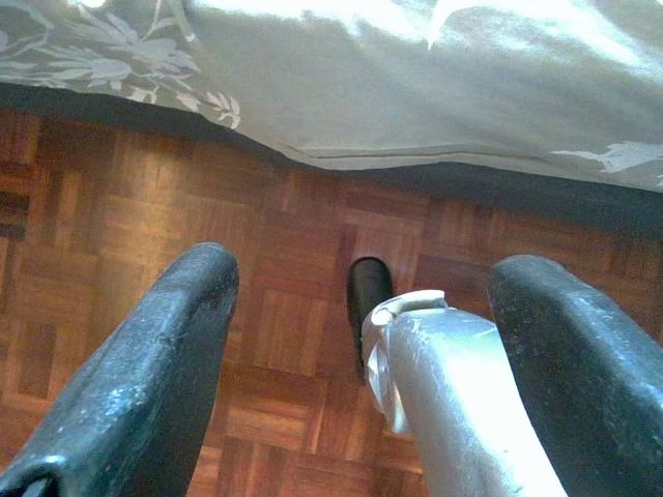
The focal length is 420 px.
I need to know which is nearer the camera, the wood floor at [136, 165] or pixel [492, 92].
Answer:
Pixel [492, 92] sits closer.
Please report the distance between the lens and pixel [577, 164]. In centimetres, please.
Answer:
About 29.3 cm.
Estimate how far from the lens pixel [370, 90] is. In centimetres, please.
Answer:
Pixel [370, 90] sits about 25.0 cm away.
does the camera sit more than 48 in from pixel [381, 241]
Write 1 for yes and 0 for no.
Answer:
0
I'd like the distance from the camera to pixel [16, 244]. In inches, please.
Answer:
Looks like 26.5 in.
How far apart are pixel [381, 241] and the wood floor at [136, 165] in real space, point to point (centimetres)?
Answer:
The distance is about 41.2 cm.
